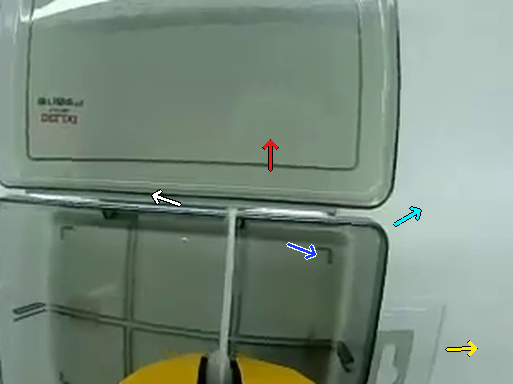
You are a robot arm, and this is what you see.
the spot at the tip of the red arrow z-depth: 12.7 cm
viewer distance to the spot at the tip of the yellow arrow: 15.3 cm
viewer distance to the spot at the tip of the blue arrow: 16.0 cm
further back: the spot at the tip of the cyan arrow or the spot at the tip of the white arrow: the spot at the tip of the cyan arrow
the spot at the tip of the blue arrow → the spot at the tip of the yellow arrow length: 11.2 cm
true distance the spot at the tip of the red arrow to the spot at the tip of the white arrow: 4.7 cm
